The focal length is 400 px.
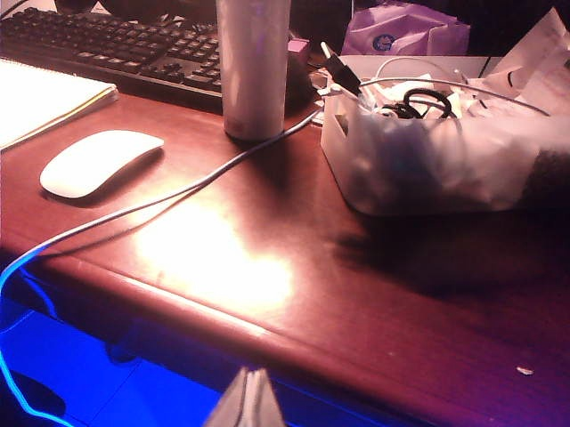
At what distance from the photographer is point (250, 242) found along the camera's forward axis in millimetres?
297

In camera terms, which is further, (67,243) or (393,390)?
(67,243)

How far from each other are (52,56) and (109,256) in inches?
15.58

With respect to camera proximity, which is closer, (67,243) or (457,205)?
(67,243)

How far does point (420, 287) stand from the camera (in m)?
0.27

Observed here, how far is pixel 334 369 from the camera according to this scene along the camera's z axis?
0.22m

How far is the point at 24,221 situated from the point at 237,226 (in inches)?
6.13

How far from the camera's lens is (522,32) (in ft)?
2.68

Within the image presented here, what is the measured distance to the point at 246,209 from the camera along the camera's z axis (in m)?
0.33

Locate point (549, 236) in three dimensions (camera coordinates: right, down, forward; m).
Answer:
(0.202, 0.017, 0.320)

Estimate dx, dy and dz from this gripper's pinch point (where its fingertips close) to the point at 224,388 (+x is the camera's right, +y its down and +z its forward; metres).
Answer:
(-0.031, 0.066, 0.148)

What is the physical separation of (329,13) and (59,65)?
44.0cm

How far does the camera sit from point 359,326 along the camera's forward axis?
0.787ft

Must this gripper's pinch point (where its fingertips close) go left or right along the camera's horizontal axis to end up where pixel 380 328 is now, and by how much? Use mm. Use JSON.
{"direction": "right", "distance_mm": 61}

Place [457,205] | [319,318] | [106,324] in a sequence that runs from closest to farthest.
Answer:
[319,318], [106,324], [457,205]

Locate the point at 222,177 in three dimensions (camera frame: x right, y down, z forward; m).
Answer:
(-0.064, -0.034, 0.365)

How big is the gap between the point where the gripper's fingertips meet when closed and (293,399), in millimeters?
144

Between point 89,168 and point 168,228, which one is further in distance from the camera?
point 89,168

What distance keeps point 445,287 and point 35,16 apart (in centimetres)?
71.2

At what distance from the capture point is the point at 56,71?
0.53 meters

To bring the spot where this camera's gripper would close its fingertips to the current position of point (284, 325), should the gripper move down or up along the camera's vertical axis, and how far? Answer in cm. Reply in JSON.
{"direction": "down", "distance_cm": 2.7}

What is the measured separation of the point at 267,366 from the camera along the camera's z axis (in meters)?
0.22

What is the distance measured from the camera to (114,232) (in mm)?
297

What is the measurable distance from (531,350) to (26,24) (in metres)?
0.75

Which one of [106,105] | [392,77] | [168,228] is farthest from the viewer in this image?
[106,105]

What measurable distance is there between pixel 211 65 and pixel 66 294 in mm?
347

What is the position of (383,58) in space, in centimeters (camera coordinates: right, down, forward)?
(8.9, -15.4, 39.9)
